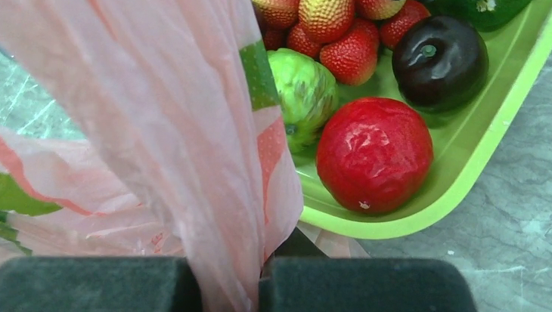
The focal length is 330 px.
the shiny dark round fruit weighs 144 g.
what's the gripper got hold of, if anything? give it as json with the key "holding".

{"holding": "pink plastic bag"}

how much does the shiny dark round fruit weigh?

the shiny dark round fruit weighs 144 g.

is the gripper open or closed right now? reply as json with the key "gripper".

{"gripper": "closed"}

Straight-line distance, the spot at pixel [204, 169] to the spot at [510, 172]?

About 0.251 m.

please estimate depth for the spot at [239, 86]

About 0.075 m.

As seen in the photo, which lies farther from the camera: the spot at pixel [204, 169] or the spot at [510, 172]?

The spot at [510, 172].

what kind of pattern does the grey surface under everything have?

it has a marbled look with pale, thin veins running through it.

